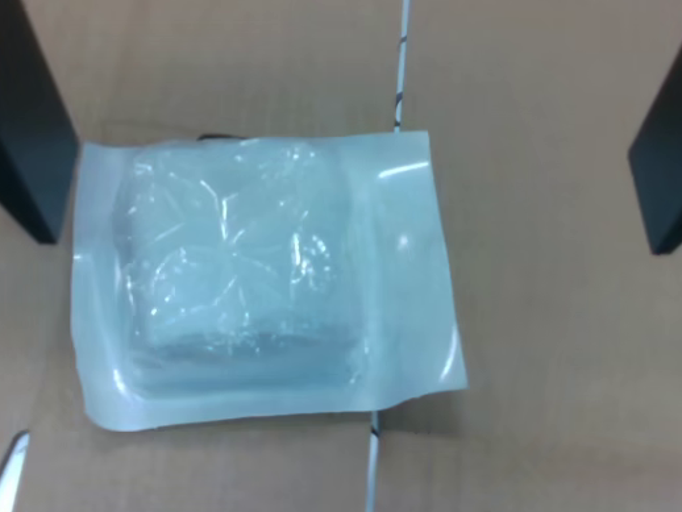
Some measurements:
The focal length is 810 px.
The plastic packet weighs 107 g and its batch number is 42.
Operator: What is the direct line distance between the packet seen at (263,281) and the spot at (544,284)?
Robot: 2.9 inches.
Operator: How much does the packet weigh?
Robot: 107 g
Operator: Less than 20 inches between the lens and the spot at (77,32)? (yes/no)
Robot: Yes.
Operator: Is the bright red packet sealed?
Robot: The packet isn't red; it is a pale, whitish translucent colour.
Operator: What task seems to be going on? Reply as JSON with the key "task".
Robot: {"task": "picking up a plastic packet"}
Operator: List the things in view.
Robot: Plastic packet, thin pale line or cord, dark gripper fingers, brown surface
